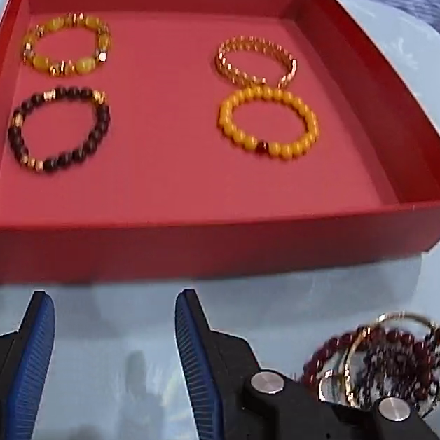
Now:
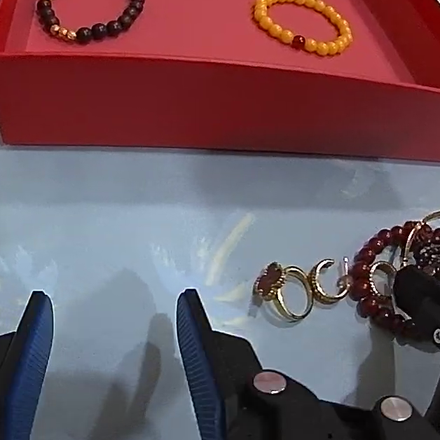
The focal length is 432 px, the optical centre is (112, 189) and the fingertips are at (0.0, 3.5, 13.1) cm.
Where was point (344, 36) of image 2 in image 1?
[310, 132]
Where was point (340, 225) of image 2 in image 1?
[291, 338]
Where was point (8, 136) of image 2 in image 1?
out of view
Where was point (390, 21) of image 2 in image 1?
[361, 102]
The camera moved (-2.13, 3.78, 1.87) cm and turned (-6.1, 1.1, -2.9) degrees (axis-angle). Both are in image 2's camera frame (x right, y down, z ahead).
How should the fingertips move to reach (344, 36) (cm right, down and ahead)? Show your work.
In image 1: (310, 132)
Lens distortion: too large to triangulate
Depth ≈ 22.1 cm
Right of the camera ≈ 13.9 cm
Down from the camera ≈ -9.2 cm
Offset = (right, down, depth) - fingertips = (13.9, -9.2, 22.1) - (0.0, 3.5, 13.1) = (13.9, -12.7, 9.0) cm
If I closed now, would that point be between the fingertips? no
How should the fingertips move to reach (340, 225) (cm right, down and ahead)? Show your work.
In image 1: (291, 338)
Lens distortion: too large to triangulate
Depth ≈ 16.3 cm
Right of the camera ≈ 9.6 cm
Down from the camera ≈ 1.5 cm
Offset = (right, down, depth) - fingertips = (9.6, 1.5, 16.3) - (0.0, 3.5, 13.1) = (9.6, -2.0, 3.2) cm
If I closed now, would that point be between the fingertips? no
